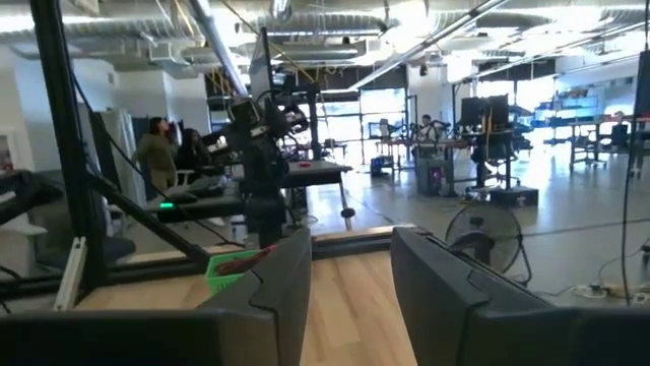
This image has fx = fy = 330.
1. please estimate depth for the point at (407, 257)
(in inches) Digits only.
3.5
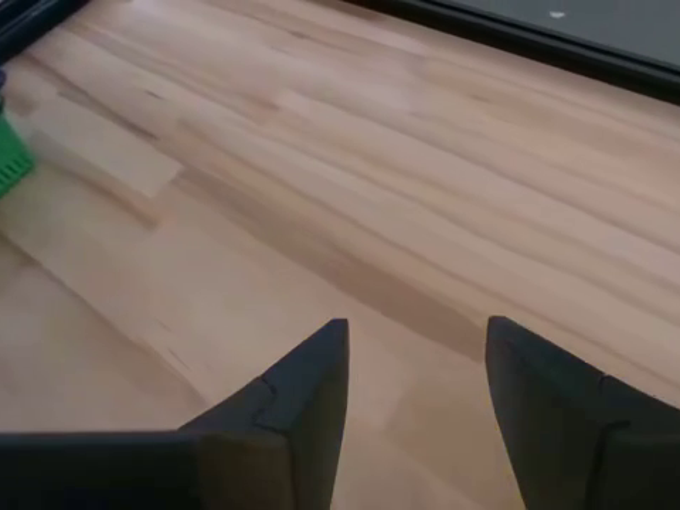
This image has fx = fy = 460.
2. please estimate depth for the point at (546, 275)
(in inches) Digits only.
12.0
